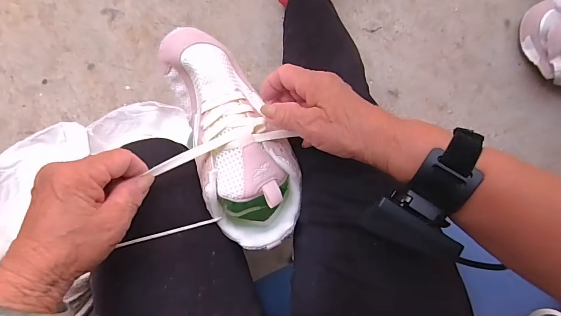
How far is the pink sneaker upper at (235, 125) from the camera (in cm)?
35.1
